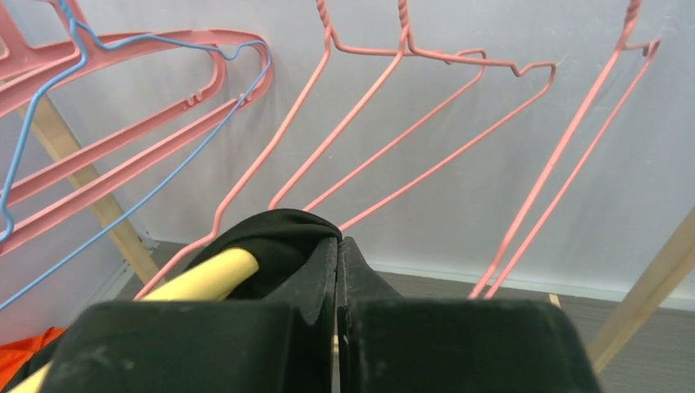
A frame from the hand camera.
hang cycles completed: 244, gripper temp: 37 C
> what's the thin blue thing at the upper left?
It's a blue clothes hanger.
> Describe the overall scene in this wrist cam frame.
The gripper's dark jaws are at the bottom of the frame, in front of several empty hangers. A black cloth and a yellow bar sit just behind the jaws on the left, with a bit of orange at the lower left edge. Wooden posts and a plain grey wall make up the background.
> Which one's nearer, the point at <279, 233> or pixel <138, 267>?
The point at <279, 233> is in front.
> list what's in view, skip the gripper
Pink hangers, a blue hanger, a black cloth, a yellow bar, something orange, wooden posts and a grey wall.
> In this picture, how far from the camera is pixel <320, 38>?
Maybe 0.439 m.
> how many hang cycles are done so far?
244 hang cycles are done.
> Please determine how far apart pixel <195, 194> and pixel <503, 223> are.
Roughly 0.548 m.
